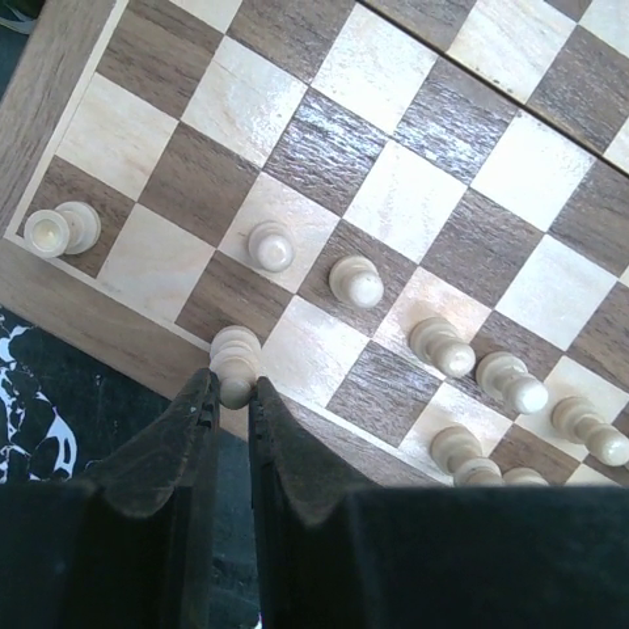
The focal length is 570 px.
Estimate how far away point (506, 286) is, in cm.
19.1
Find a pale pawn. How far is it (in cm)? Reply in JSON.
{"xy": [581, 425], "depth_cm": 19.1}
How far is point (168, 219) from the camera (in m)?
0.188
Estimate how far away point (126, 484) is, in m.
0.077
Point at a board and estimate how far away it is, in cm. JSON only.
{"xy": [218, 127], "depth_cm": 18.1}
